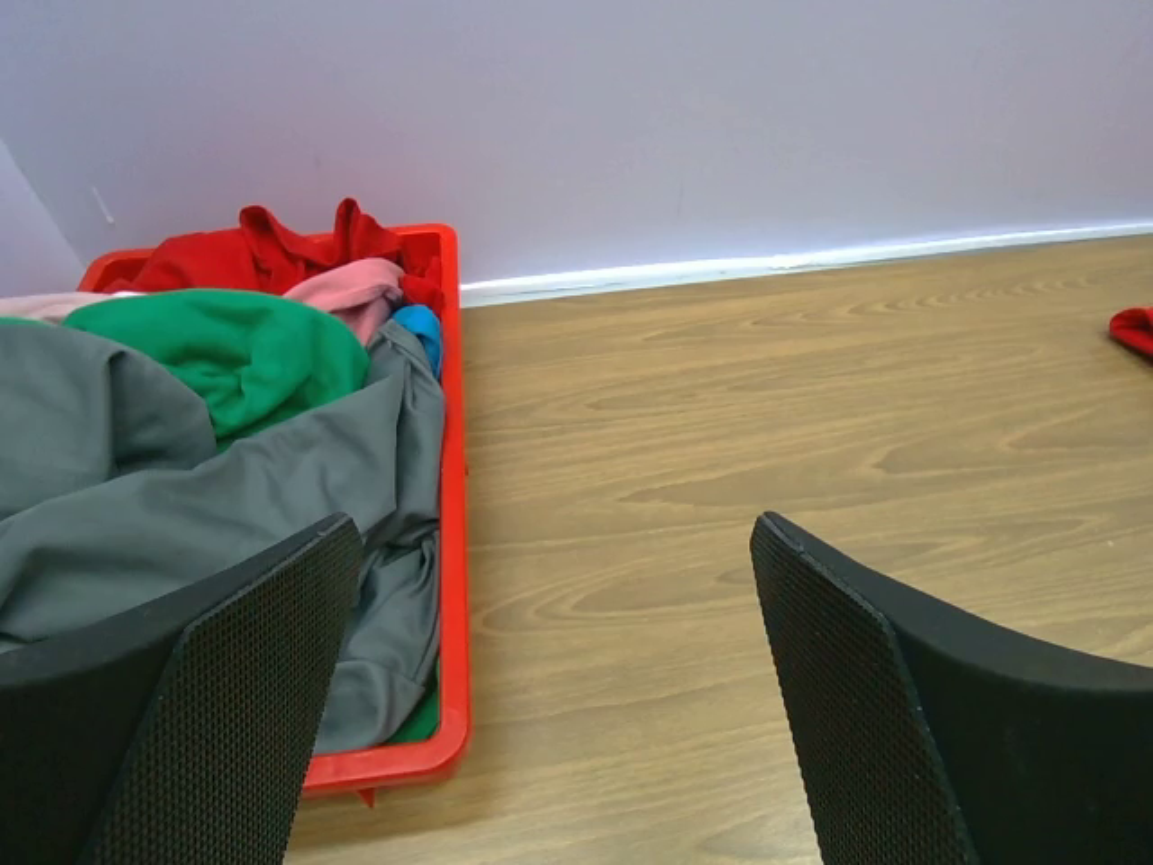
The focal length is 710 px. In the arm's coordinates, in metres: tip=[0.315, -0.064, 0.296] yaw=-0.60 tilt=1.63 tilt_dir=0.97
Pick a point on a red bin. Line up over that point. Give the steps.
Red bin: pixel (451, 541)
Going straight down, the gripper lands at: (572, 856)
Offset right in the image ~ -0.066 m
Offset up in the image ~ 0.133 m
Image right, in the arm's axes = (cos(yaw), sin(yaw)) = (cos(-0.60), sin(-0.60)) = (0.825, -0.565)
Image up, in the arm's axes = (-sin(yaw), cos(yaw)) = (0.565, 0.825)
Move = offset right * image right + offset up * image up = -0.066 * (0.825, -0.565) + 0.133 * (0.565, 0.825) = (0.021, 0.147) m
Goal = tip + move = (0.315, -0.064) + (0.021, 0.147) = (0.336, 0.083) m
Distance to move = sqrt(0.021**2 + 0.147**2) = 0.148 m
Lined up to begin with (within 0.02 m)? 0.148 >= 0.02, so no
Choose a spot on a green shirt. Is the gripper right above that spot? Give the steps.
Green shirt: pixel (235, 352)
Going straight down, the gripper lands at: (572, 856)
Offset right in the image ~ -0.178 m
Offset up in the image ~ 0.200 m
Image right, in the arm's axes = (cos(yaw), sin(yaw)) = (cos(-0.60), sin(-0.60)) = (0.825, -0.565)
Image up, in the arm's axes = (-sin(yaw), cos(yaw)) = (0.565, 0.825)
Move = offset right * image right + offset up * image up = -0.178 * (0.825, -0.565) + 0.200 * (0.565, 0.825) = (-0.034, 0.266) m
Goal = tip + move = (0.315, -0.064) + (-0.034, 0.266) = (0.281, 0.202) m
Distance to move = sqrt((-0.034)**2 + 0.266**2) = 0.268 m
Lined up (within 0.02 m)? 0.268 >= 0.02, so no
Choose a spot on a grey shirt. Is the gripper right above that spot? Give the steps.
Grey shirt: pixel (217, 487)
Going straight down, the gripper lands at: (572, 856)
Offset right in the image ~ -0.171 m
Offset up in the image ~ 0.126 m
Image right, in the arm's axes = (cos(yaw), sin(yaw)) = (cos(-0.60), sin(-0.60)) = (0.825, -0.565)
Image up, in the arm's axes = (-sin(yaw), cos(yaw)) = (0.565, 0.825)
Move = offset right * image right + offset up * image up = -0.171 * (0.825, -0.565) + 0.126 * (0.565, 0.825) = (-0.070, 0.201) m
Goal = tip + move = (0.315, -0.064) + (-0.070, 0.201) = (0.245, 0.137) m
Distance to move = sqrt((-0.070)**2 + 0.201**2) = 0.213 m
Lined up (within 0.02 m)? 0.213 >= 0.02, so no
